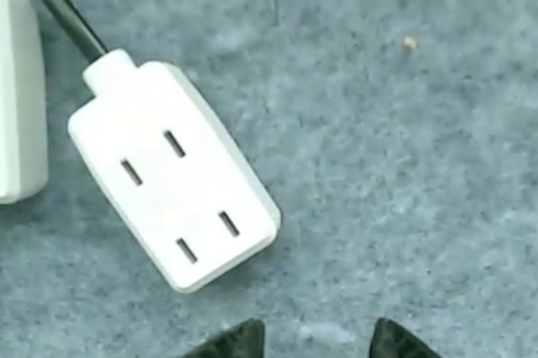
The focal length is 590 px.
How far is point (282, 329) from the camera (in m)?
0.16
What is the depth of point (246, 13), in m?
0.14
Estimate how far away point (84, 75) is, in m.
0.14
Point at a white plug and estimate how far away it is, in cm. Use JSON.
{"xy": [158, 150], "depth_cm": 13.2}
